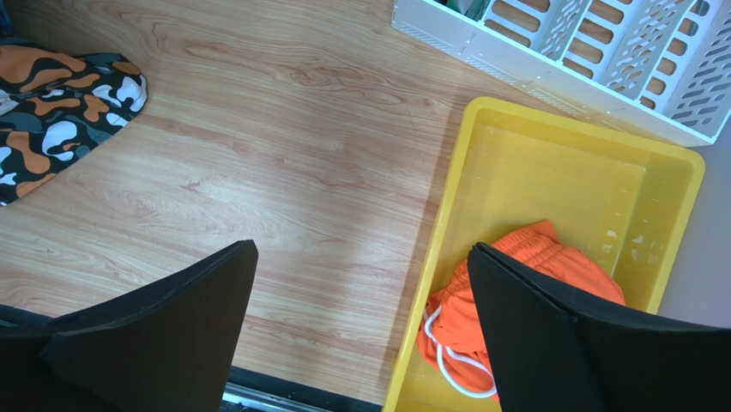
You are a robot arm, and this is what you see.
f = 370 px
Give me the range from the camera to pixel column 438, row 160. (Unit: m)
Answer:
About 0.431m from the camera.
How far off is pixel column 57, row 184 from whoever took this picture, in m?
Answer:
Around 0.440m.
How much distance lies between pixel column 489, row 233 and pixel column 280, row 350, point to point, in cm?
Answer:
My estimate is 29.0cm.
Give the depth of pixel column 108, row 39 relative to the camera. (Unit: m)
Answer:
Maybe 0.426m.
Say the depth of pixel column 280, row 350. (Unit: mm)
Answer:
Looks like 452mm.
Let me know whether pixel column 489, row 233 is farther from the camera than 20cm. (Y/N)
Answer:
Y.
